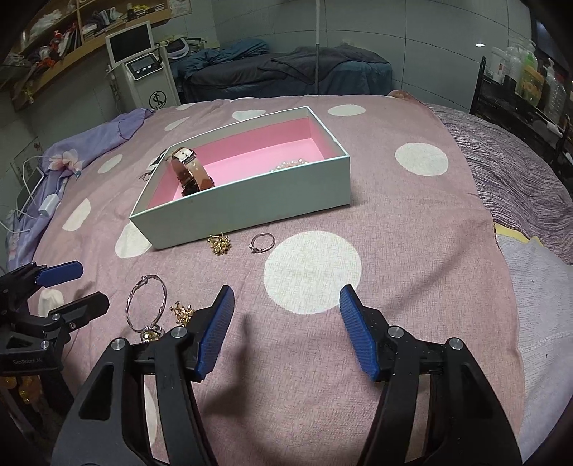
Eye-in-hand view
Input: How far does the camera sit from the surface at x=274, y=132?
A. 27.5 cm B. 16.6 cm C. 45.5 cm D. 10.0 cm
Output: A
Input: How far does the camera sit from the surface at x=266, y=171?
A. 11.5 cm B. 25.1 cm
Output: B
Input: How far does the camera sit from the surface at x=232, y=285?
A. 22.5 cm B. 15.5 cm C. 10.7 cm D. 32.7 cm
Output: B
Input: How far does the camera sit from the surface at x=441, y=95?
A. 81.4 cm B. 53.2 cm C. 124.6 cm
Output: A
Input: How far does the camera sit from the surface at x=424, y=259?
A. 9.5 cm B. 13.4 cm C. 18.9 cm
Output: B
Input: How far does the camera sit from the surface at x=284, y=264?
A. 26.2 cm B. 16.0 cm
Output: B
